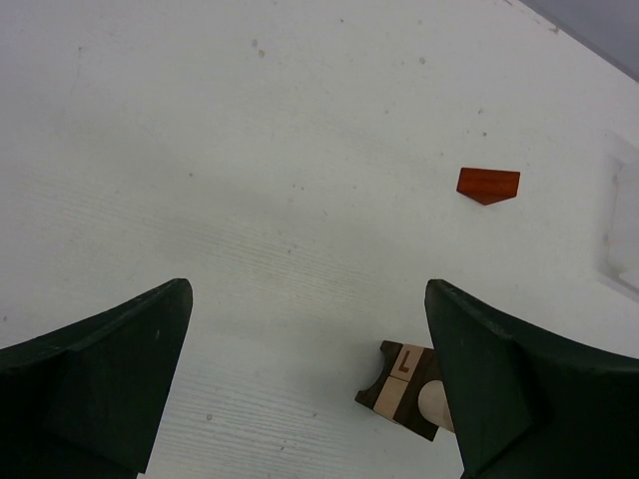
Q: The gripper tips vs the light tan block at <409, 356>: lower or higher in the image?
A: Higher.
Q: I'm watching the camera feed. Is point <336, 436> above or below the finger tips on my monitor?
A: Below.
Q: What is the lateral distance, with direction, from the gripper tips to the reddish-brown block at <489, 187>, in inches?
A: Right: 7.2 in.
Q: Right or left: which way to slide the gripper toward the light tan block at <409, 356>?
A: Right.
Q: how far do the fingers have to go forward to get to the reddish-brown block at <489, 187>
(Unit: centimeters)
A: 23.5 cm.
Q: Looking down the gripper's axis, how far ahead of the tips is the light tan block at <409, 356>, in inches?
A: 2.3 in.
